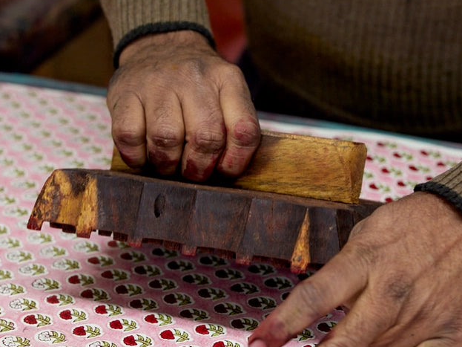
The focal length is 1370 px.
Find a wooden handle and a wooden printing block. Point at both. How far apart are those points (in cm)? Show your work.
Wooden handle: pixel (297, 166), depth ≈ 95.2 cm
Wooden printing block: pixel (223, 206), depth ≈ 88.3 cm
Offset across the image ≈ 5.6 cm
Depth offset = 95.2 − 88.3 = 6.9 cm
Total distance = √(offset across the image² + depth offset²) = √(5.6² + 6.9²) = 8.9 cm
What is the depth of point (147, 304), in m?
0.944
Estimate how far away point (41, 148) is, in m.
1.136
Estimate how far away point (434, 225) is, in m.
0.858
